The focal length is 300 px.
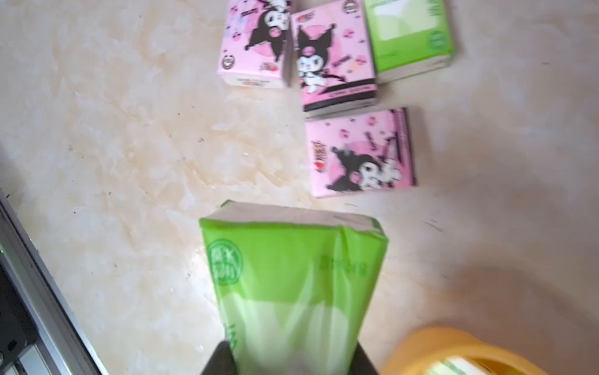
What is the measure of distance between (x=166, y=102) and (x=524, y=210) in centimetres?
29.3

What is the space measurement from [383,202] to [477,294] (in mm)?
87

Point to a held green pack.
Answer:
[293, 271]

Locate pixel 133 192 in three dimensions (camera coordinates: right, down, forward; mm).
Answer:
(-148, 4, 261)

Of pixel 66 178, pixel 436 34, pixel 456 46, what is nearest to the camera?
pixel 436 34

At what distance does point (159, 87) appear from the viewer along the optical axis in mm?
267

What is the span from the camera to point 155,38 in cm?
27.3

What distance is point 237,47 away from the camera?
0.234 meters

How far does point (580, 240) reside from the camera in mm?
217

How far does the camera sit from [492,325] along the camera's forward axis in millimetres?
218

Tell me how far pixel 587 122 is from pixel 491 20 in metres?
0.095

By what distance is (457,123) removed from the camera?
0.234 m

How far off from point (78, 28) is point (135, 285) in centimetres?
23.7

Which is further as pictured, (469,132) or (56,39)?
(56,39)

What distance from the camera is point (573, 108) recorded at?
22.6 centimetres

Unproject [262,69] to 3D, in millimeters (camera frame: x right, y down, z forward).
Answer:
(-29, -83, 230)

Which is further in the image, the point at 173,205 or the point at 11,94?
the point at 11,94

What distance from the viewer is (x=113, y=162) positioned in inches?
10.48
